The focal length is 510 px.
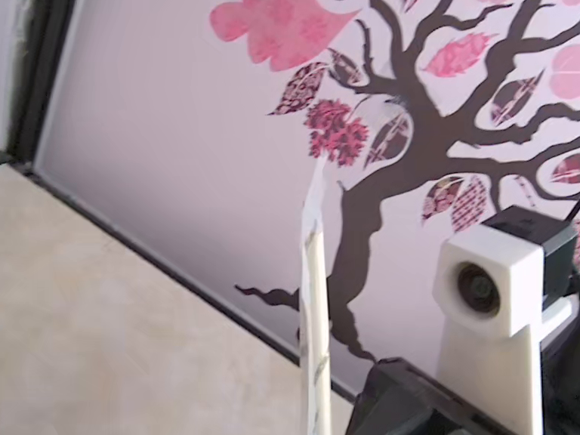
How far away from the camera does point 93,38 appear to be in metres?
0.76

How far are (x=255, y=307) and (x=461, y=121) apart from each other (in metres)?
0.41

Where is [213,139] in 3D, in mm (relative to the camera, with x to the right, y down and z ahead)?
(-107, -101, 758)

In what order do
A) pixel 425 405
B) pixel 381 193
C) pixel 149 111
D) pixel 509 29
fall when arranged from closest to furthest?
pixel 425 405
pixel 509 29
pixel 381 193
pixel 149 111

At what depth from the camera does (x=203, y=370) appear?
63.3 cm

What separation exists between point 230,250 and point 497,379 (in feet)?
2.09

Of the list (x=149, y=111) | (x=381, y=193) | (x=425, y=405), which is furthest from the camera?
(x=149, y=111)

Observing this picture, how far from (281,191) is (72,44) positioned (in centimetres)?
35.4

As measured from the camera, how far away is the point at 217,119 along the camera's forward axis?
0.75 metres

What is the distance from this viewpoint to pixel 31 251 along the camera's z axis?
0.65m

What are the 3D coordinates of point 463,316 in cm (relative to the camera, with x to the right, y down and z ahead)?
(6.8, 3.6, 18.9)

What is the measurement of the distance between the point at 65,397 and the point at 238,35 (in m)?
0.47

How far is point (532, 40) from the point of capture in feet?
1.98

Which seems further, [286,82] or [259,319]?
[259,319]

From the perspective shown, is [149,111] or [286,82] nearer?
[286,82]

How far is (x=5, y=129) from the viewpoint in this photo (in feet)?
2.62

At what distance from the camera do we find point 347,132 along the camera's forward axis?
698 mm

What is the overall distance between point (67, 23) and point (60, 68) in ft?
0.20

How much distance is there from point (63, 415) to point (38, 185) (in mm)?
407

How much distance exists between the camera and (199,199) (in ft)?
2.60

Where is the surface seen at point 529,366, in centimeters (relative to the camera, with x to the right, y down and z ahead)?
(9.0, 5.3, 18.0)

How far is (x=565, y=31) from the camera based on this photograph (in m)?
0.59
